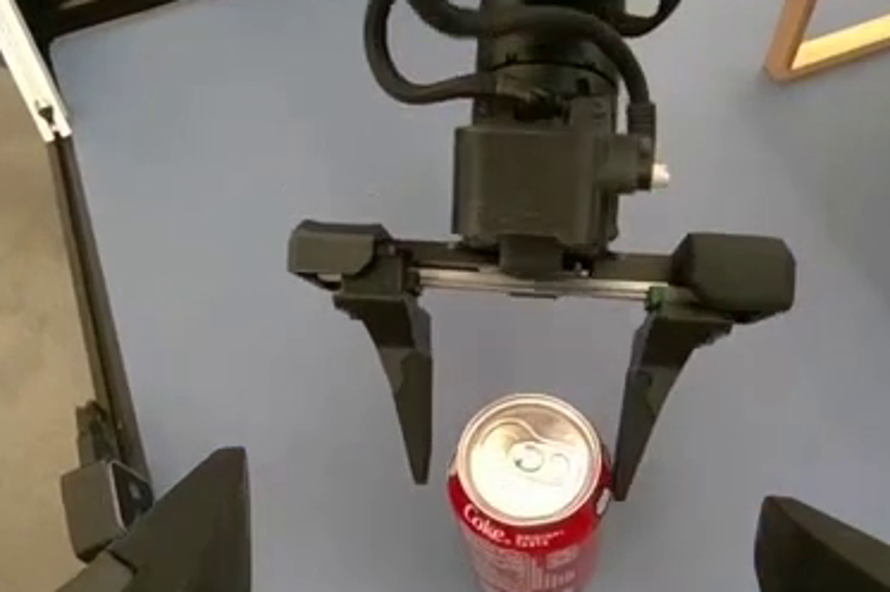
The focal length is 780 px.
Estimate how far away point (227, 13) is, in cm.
60.4
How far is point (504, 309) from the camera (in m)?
0.470
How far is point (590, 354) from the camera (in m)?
0.452
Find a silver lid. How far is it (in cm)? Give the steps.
Position in the image: (528, 452)
Edges: (456, 459), (600, 459)
Size in the image = 600 − 456 = 144 px
True size ≈ 5.3 cm
Depth = focal length × true size / size in the image = 780 × 5.3 / 144 = 28.7 cm
